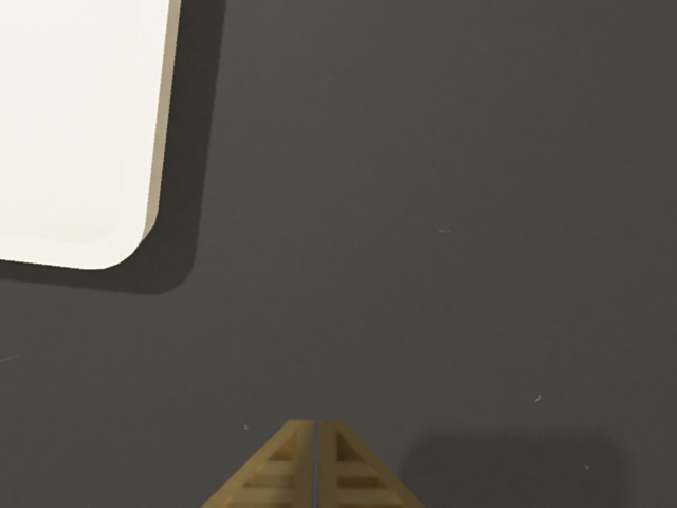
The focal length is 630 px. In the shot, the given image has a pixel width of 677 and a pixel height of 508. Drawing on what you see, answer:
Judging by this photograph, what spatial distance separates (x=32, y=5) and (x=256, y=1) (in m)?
0.073

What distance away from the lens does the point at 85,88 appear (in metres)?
0.213

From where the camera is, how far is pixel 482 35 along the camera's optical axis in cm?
23.4

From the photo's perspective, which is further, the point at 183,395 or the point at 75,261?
the point at 183,395

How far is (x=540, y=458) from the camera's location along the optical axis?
27.3cm

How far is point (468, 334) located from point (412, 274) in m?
0.035

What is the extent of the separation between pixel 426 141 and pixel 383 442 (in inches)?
4.83

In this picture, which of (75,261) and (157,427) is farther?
(157,427)

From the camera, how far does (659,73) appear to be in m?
0.248

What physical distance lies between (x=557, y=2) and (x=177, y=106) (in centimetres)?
14.5

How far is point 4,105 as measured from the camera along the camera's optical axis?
0.210 meters

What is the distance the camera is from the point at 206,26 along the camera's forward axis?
21.9cm

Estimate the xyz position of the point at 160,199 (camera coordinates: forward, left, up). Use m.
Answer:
(0.227, 0.064, 0.020)

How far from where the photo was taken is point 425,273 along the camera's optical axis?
0.816 feet

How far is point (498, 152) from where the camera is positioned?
24.4 centimetres

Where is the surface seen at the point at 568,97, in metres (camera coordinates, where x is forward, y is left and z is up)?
(0.244, -0.089, 0.060)
